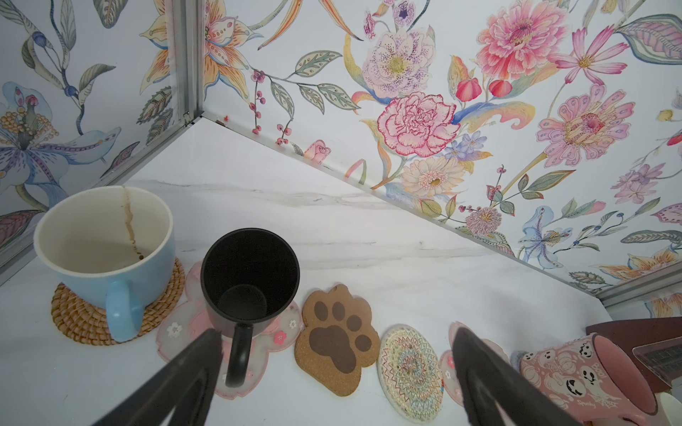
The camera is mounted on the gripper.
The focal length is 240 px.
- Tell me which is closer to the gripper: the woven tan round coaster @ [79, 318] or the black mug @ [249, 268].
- Closest is the black mug.
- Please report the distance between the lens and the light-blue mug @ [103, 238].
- It's 23.5 centimeters away.
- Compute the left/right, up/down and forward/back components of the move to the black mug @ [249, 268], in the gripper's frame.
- The hand-frame displacement from the fingertips to the black mug @ [249, 268] is 10.1 centimeters left, 10.0 centimeters down and 16.3 centimeters forward.
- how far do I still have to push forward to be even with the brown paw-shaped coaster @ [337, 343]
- It's 14.2 centimeters.
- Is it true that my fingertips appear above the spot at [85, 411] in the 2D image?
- Yes.
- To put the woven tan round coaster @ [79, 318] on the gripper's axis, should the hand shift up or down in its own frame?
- In the gripper's frame, pointing straight at the woven tan round coaster @ [79, 318] requires the gripper to move down.
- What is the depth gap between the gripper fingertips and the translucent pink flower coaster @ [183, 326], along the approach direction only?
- The translucent pink flower coaster @ [183, 326]: 12.0 centimeters.
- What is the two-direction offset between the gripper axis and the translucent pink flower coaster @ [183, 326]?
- The gripper should go 16.6 centimeters left and 13.8 centimeters down.
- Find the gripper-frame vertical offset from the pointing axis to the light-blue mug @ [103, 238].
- For the arm to point straight at the light-blue mug @ [103, 238], its up/down shift in gripper coordinates is 4.4 centimeters down.
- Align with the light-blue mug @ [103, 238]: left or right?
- Looks like left.
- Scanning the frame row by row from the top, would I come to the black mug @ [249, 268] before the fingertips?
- Yes.
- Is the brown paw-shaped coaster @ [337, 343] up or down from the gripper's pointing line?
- In gripper coordinates, pointing straight at the brown paw-shaped coaster @ [337, 343] requires the gripper to move down.
